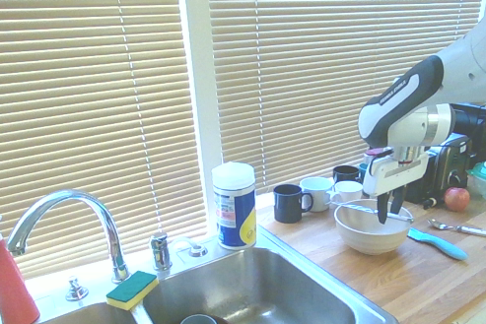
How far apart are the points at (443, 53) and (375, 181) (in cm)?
33.0
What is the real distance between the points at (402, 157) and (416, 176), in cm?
11.8
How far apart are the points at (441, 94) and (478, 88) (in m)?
0.050
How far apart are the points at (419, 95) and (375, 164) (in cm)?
26.4
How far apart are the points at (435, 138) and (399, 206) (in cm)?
25.9
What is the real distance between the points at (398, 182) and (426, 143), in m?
0.166
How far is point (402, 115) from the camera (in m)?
0.653
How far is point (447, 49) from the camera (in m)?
0.562
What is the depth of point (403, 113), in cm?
64.6
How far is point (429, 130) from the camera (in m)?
0.723
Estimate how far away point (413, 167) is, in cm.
91.1
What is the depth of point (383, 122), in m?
0.690
